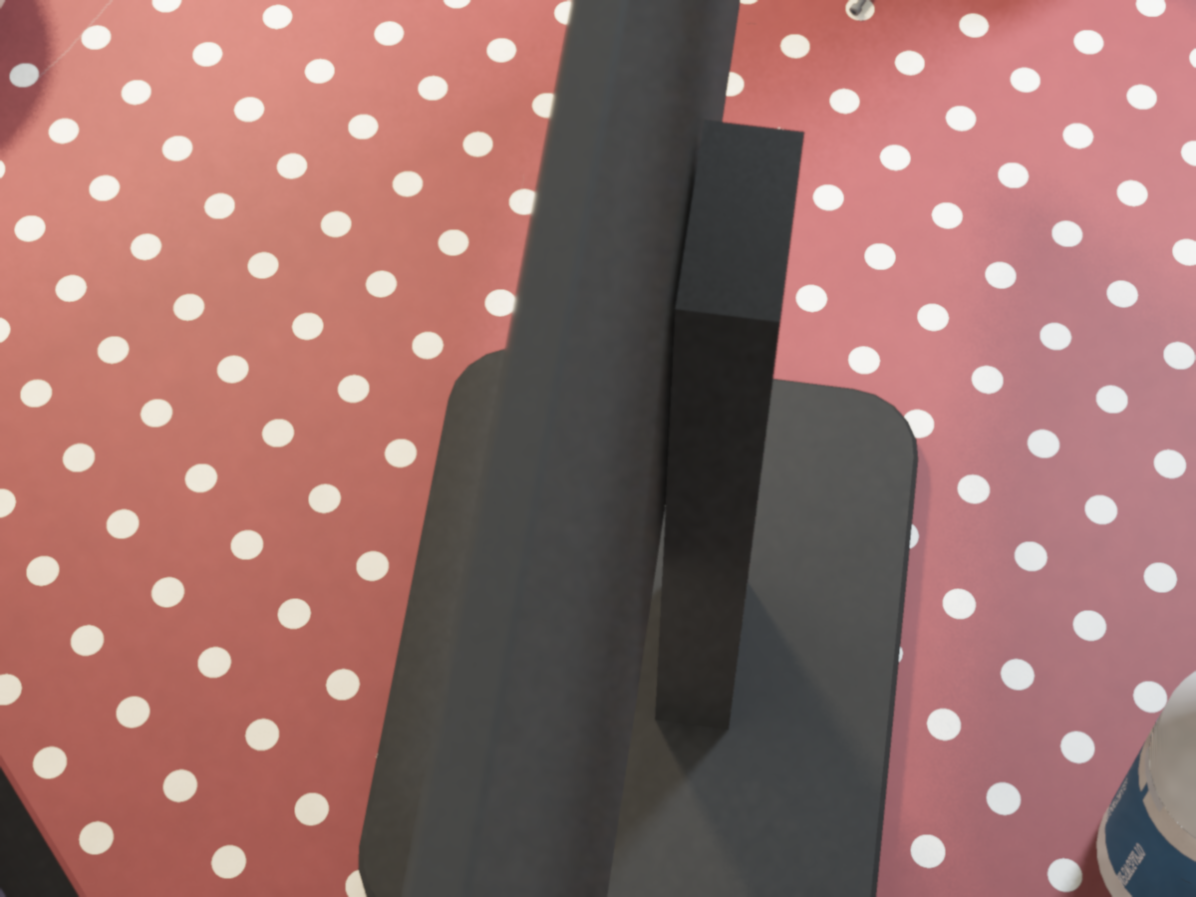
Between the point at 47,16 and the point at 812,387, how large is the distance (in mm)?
344

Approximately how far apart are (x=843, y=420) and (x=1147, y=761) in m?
0.19

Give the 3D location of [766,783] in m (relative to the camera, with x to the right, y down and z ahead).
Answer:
(0.056, 0.111, 0.802)

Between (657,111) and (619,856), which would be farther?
(619,856)

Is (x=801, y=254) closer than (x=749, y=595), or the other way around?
(x=749, y=595)

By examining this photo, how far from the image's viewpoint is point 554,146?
0.33 m

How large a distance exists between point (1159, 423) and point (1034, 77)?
0.515 ft

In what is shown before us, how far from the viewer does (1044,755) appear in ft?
2.68

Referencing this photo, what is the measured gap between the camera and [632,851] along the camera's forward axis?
791mm

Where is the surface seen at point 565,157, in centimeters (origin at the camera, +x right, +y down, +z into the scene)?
(-0.4, -3.9, 32.6)

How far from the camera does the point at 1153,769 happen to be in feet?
2.36

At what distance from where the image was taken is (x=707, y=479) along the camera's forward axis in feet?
2.13

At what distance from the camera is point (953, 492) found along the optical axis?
86.2 centimetres

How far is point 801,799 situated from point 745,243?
0.905 ft

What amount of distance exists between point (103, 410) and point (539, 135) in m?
0.20

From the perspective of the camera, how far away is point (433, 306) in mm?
899

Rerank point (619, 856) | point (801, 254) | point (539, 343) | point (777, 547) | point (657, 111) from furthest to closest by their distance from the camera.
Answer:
1. point (801, 254)
2. point (777, 547)
3. point (619, 856)
4. point (657, 111)
5. point (539, 343)

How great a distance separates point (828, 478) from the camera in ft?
2.80

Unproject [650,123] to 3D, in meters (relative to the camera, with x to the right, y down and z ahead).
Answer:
(0.009, -0.056, 0.419)

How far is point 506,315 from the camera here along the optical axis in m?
0.90

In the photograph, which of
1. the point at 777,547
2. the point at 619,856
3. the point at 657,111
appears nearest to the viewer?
the point at 657,111

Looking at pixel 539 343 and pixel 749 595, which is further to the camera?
pixel 749 595

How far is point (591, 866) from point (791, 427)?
341 millimetres
